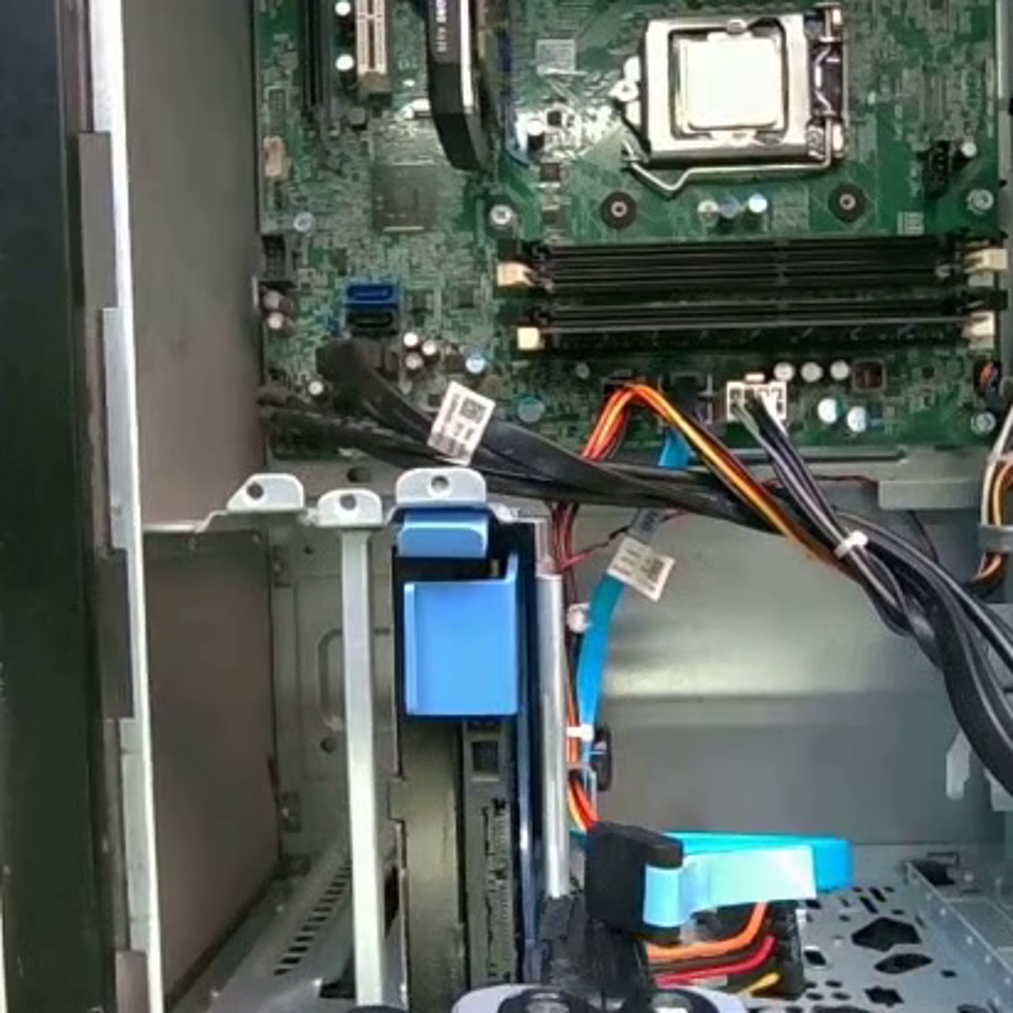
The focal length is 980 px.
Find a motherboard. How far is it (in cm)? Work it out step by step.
Location: (560, 176)
Opposite edges: (260, 200), (999, 200)
Apparent size = 999 - 260 = 739 px
True size ≈ 24.4 cm
Distance from the camera = focal length · true size / apparent size = 980 · 24.4 / 739 = 32.4 cm
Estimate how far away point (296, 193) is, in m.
0.325
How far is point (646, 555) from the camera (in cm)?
29.1
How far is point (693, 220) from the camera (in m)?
0.321
